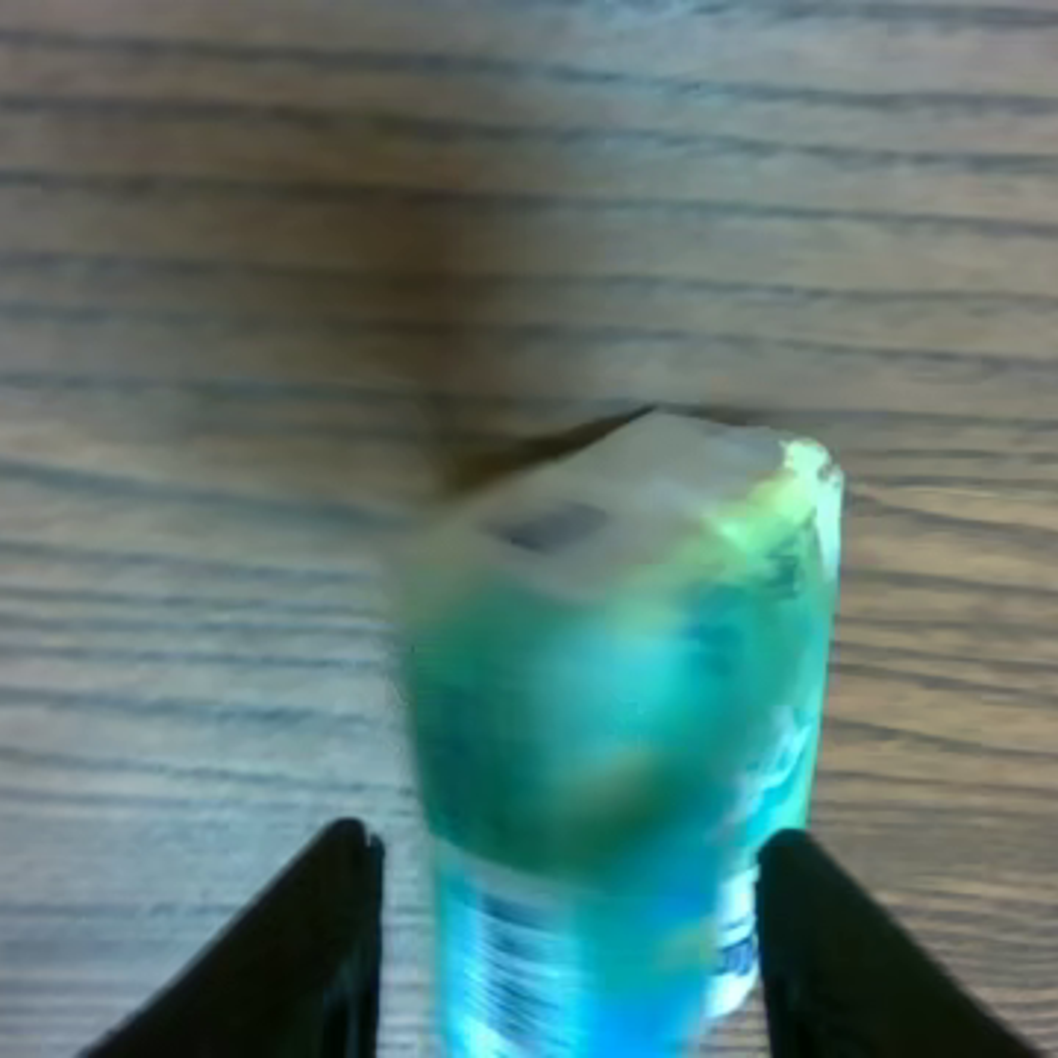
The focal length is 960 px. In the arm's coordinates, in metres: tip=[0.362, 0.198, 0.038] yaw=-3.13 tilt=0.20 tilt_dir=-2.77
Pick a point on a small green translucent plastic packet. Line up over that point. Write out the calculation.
Small green translucent plastic packet: at (615, 589)
Going straight down, the gripper lands at: (584, 834)
Error right in the image ≈ 0.005 m
Error up in the image ≈ 0.024 m
Image right, in the arm's axes = (cos(yaw), sin(yaw)) = (cos(-3.13), sin(-3.13)) = (-1.000, -0.012)
Image up, in the arm's axes = (-sin(yaw), cos(yaw)) = (0.012, -1.000)
Move = error right × image right + error up × image up = 0.005 × (-1.000, -0.012) + 0.024 × (0.012, -1.000) = (-0.005, -0.024) m
Goal = tip + move = (0.362, 0.198) + (-0.005, -0.024) = (0.357, 0.174) m
Distance to move = √((-0.005)² + (-0.024)²) = 0.025 m
Lined up before moving (within 0.02 m)? 0.025 ≥ 0.02, so no
